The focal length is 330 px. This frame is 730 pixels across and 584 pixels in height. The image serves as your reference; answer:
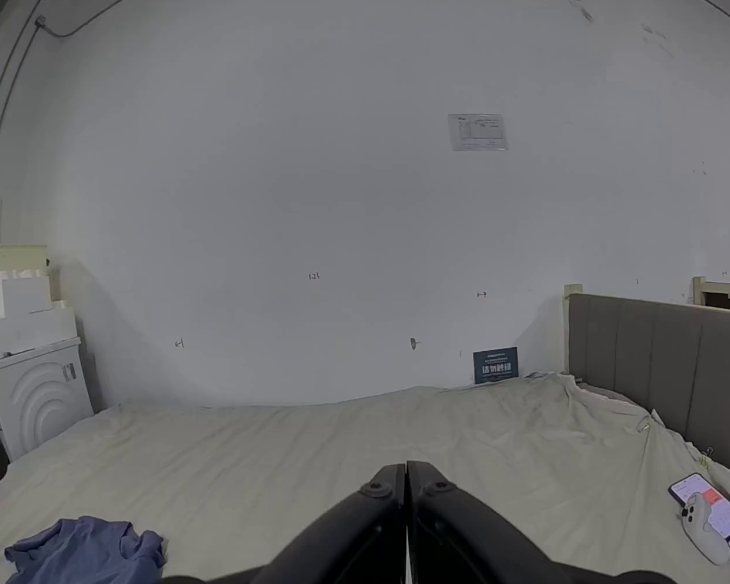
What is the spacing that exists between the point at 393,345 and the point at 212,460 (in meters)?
0.731

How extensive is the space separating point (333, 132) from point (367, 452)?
1.117 meters

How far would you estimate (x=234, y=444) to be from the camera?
2.762 ft

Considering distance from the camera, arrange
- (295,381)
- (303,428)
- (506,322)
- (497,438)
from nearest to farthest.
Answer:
(497,438) → (303,428) → (506,322) → (295,381)

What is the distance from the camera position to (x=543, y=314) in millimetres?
1147

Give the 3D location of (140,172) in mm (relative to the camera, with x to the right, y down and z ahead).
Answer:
(-1071, -577, 1285)

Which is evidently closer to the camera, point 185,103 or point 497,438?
point 497,438

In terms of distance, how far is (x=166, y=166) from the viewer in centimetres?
127.0

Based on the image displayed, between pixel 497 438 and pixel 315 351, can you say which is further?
pixel 315 351

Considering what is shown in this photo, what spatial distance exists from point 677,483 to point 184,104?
2074 mm

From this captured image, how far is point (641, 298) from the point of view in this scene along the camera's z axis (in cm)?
109.7

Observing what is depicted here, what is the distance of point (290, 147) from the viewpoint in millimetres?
1217

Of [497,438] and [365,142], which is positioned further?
[365,142]

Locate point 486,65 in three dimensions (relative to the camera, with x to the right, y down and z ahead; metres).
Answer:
(0.469, -0.977, 1.128)

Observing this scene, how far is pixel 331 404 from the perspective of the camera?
1.132 m

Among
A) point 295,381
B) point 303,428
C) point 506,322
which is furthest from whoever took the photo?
point 295,381

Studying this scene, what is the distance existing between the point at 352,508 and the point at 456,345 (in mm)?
1171

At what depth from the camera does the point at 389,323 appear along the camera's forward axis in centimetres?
120.3

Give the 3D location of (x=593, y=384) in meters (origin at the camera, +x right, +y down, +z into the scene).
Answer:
(0.709, 0.281, 0.831)

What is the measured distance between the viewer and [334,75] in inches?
46.85

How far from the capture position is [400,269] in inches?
47.02

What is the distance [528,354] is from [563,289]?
293 mm

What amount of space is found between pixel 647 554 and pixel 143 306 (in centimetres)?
178.9
